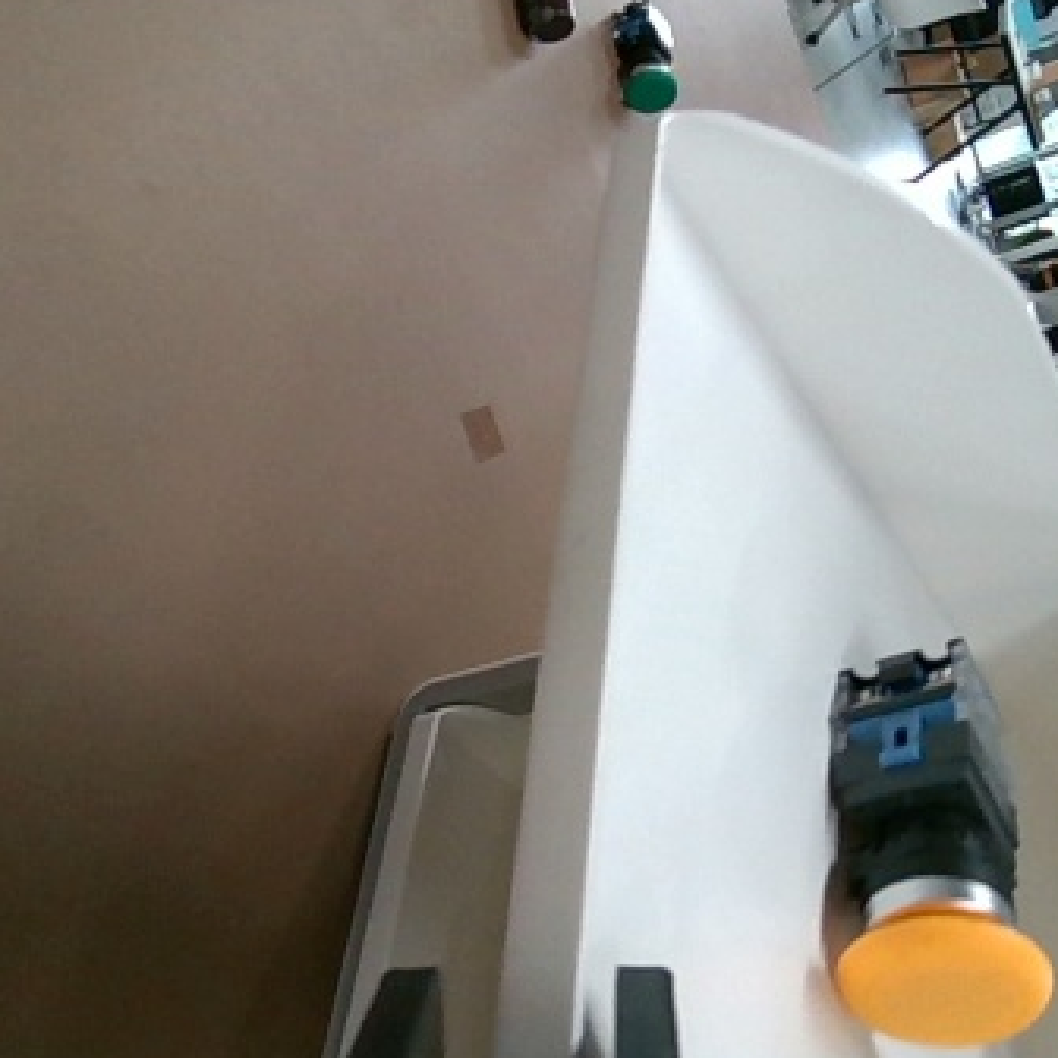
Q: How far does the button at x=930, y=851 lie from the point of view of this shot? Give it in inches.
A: Close to 9.2 inches.
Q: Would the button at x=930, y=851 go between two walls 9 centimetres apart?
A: Yes
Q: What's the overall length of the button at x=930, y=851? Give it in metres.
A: Somewhere around 0.083 metres.
